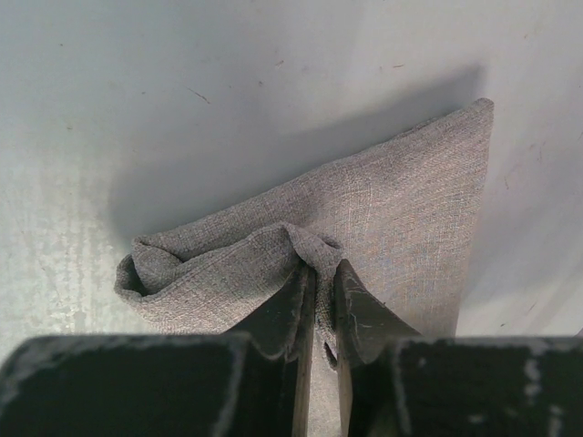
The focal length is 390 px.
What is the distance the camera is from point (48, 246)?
0.412 feet

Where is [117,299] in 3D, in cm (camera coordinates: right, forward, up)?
(-6.3, 14.9, -3.0)

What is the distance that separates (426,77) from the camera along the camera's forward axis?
0.496 ft

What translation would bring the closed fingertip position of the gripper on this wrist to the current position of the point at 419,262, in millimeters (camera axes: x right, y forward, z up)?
(55, 55, -5)

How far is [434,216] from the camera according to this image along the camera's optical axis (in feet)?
0.604

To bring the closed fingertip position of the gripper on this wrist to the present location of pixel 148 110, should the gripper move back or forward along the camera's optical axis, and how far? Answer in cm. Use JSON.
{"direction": "back", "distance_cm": 3.5}

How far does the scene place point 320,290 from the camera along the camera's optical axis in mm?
134

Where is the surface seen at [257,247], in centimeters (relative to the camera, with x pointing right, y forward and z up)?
(-1.2, 14.1, -1.0)

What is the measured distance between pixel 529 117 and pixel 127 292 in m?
0.208

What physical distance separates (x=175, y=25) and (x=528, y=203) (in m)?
0.250

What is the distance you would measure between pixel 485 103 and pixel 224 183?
0.113m

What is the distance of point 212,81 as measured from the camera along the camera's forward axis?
11.7 cm

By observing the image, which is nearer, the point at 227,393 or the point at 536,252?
the point at 227,393

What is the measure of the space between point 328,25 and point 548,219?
262 mm

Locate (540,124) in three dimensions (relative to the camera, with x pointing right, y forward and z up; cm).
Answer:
(14.0, 20.6, 5.3)

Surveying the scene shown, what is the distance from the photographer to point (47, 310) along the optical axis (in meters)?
0.139

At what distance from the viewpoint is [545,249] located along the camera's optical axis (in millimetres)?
324

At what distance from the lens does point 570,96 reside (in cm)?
20.4

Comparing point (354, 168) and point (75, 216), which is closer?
point (75, 216)

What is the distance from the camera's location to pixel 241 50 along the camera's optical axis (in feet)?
0.378

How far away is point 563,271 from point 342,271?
0.382 m

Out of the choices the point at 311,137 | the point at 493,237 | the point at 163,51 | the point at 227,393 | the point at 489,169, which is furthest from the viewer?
the point at 493,237

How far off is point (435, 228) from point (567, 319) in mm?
506

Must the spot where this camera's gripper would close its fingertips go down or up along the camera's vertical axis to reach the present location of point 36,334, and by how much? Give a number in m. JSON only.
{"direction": "down", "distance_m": 0.022}

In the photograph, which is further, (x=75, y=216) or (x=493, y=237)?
(x=493, y=237)

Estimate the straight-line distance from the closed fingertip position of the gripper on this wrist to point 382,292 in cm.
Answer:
7.6

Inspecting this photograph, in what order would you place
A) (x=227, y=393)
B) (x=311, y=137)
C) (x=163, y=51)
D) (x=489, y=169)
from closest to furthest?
(x=227, y=393) < (x=163, y=51) < (x=311, y=137) < (x=489, y=169)
